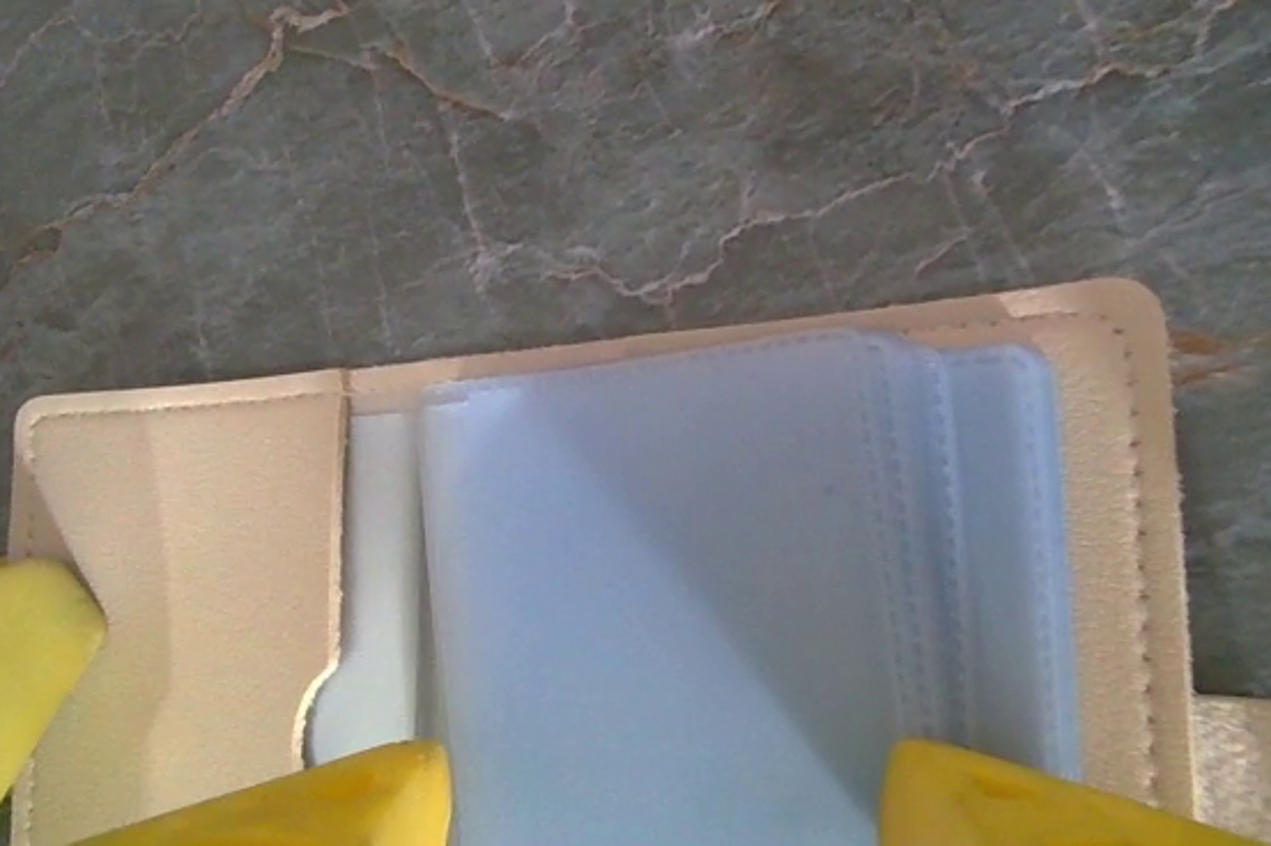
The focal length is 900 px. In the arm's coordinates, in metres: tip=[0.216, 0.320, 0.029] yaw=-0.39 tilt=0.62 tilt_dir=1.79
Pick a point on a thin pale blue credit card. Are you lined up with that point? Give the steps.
Thin pale blue credit card: pixel (660, 545)
Going straight down, the gripper lands at: (689, 772)
Error right in the image ≈ -0.003 m
Error up in the image ≈ 0.025 m
Image right, in the arm's axes = (cos(yaw), sin(yaw)) = (cos(-0.39), sin(-0.39)) = (0.925, -0.380)
Image up, in the arm's axes = (-sin(yaw), cos(yaw)) = (0.380, 0.925)
Move = error right × image right + error up × image up = -0.003 × (0.925, -0.380) + 0.025 × (0.380, 0.925) = (0.007, 0.024) m
Target = tip + move = (0.216, 0.320) + (0.007, 0.024) = (0.223, 0.344) m
Distance to move = √(0.007² + 0.024²) = 0.025 m
Lined up (within 0.02 m)? 0.025 ≥ 0.02, so no
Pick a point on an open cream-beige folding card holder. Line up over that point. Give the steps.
Open cream-beige folding card holder: pixel (178, 571)
Going straight down, the gripper lands at: (689, 772)
Error right in the image ≈ -0.080 m
Error up in the image ≈ 0.019 m
Image right, in the arm's axes = (cos(yaw), sin(yaw)) = (cos(-0.39), sin(-0.39)) = (0.925, -0.380)
Image up, in the arm's axes = (-sin(yaw), cos(yaw)) = (0.380, 0.925)
Move = error right × image right + error up × image up = -0.080 × (0.925, -0.380) + 0.019 × (0.380, 0.925) = (-0.067, 0.048) m
Target = tip + move = (0.216, 0.320) + (-0.067, 0.048) = (0.149, 0.368) m
Distance to move = √((-0.067)² + 0.048²) = 0.082 m
Lined up already (within 0.02 m)? 0.082 ≥ 0.02, so no
